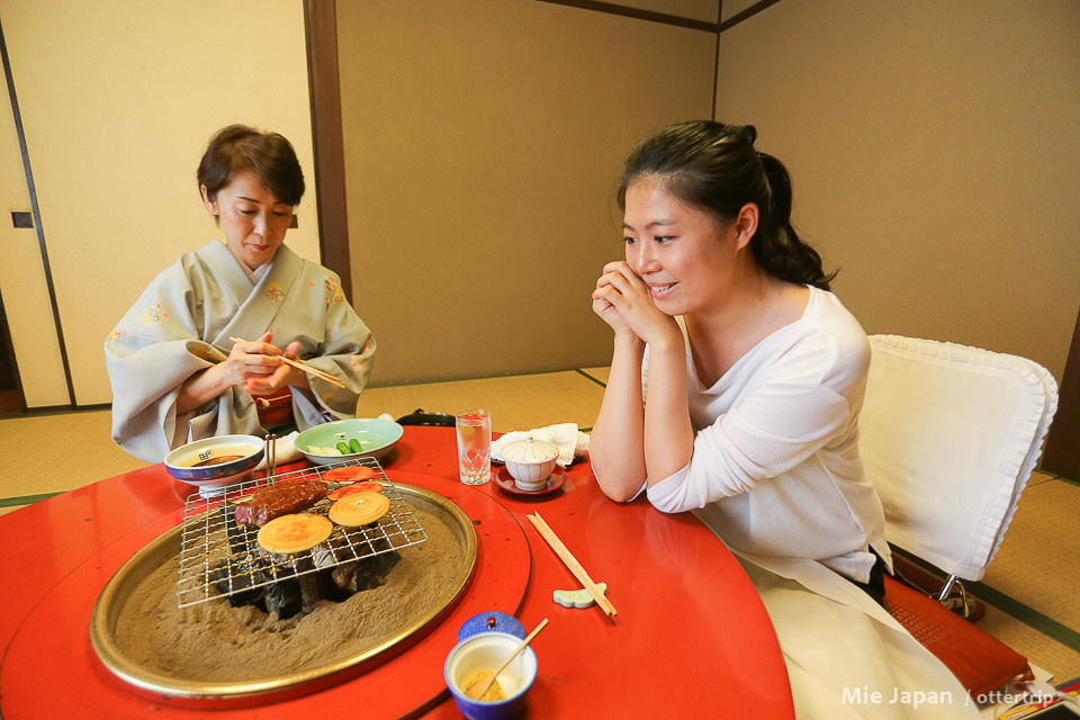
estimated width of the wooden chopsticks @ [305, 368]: 1.0 cm
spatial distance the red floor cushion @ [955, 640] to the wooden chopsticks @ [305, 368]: 113.2 cm
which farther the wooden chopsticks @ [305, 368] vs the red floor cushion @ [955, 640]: the wooden chopsticks
